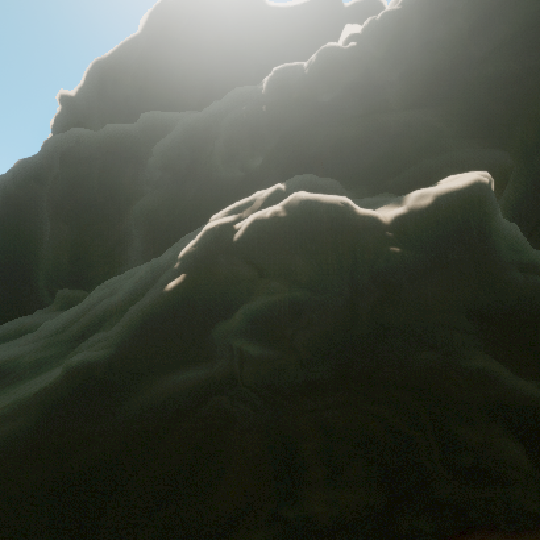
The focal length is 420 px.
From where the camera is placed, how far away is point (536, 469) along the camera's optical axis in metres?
8.42

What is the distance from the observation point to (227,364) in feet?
29.9

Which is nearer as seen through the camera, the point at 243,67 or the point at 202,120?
the point at 202,120

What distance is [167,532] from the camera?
342 inches

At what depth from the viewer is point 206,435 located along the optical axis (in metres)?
9.26

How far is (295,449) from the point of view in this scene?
940 cm

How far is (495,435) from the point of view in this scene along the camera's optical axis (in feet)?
26.4

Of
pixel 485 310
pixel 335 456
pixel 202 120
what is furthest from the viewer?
pixel 202 120

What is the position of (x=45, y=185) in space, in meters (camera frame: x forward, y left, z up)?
(28.25, 15.08, 5.70)

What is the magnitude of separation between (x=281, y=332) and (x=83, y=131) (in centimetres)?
2718

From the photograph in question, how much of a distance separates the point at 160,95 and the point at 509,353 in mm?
43793

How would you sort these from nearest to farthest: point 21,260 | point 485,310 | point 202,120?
point 485,310, point 202,120, point 21,260

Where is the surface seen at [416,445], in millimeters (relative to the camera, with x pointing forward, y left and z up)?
(9081, -3172, -3802)

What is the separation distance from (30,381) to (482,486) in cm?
1072

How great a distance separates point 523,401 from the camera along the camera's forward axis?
8087mm

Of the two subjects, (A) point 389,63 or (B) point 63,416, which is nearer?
(B) point 63,416

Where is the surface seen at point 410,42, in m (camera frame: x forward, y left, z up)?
(19.45, -6.39, 10.35)

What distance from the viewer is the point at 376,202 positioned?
1238 centimetres

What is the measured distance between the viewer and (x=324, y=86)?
1941cm

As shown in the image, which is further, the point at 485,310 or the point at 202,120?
the point at 202,120

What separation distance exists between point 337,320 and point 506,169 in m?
9.47

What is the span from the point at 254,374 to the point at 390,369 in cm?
260

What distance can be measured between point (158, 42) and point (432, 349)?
155ft
